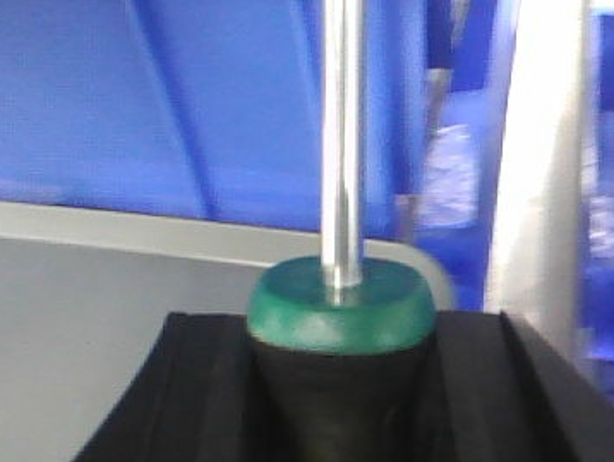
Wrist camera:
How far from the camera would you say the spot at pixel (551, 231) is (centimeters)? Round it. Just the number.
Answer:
39
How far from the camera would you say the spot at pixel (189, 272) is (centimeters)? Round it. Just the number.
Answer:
41
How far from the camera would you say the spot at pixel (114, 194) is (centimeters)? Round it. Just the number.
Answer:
43
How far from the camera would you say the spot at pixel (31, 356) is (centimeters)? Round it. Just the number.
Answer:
39
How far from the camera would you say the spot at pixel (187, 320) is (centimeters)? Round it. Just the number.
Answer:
11
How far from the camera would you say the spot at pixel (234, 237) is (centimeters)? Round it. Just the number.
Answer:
41
